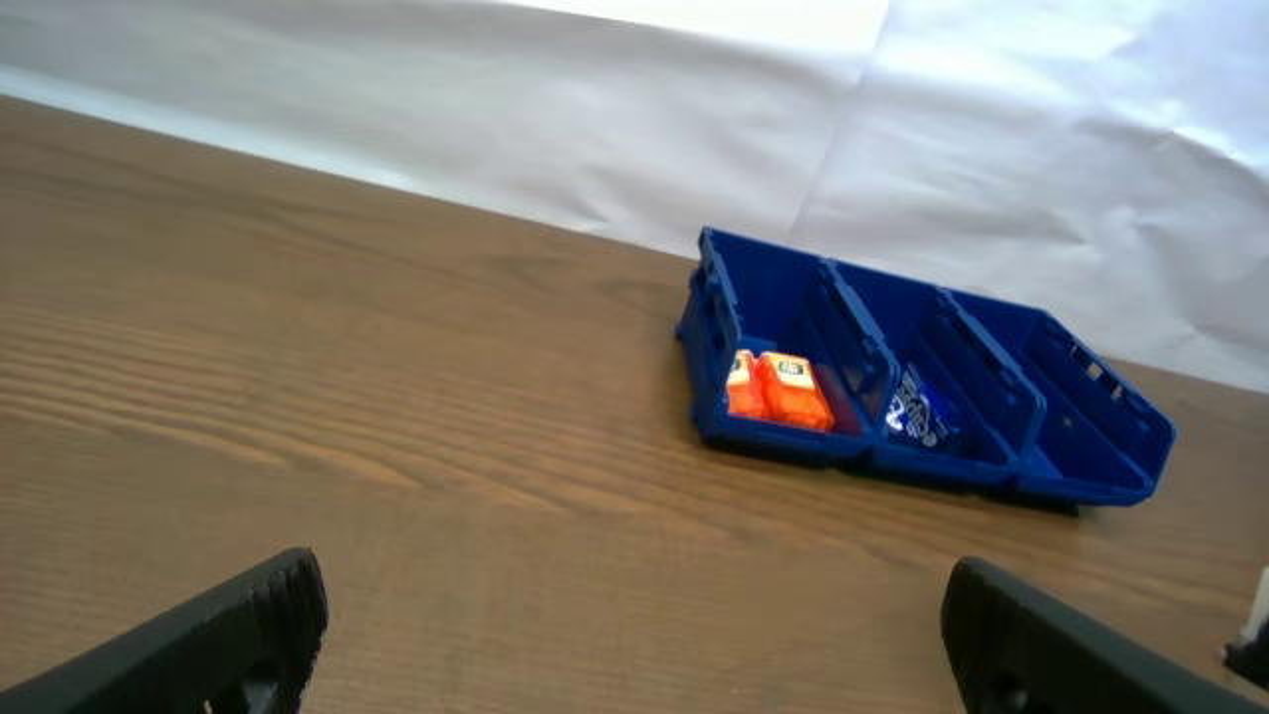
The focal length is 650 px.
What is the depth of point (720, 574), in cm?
31.6
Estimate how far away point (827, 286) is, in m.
0.46
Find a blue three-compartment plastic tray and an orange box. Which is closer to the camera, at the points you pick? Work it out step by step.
Blue three-compartment plastic tray: pixel (1067, 439), depth ≈ 46.3 cm
Orange box: pixel (786, 375), depth ≈ 41.7 cm
Comparison: 41.7 < 46.3
Closer to the camera: orange box
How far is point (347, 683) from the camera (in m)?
0.23
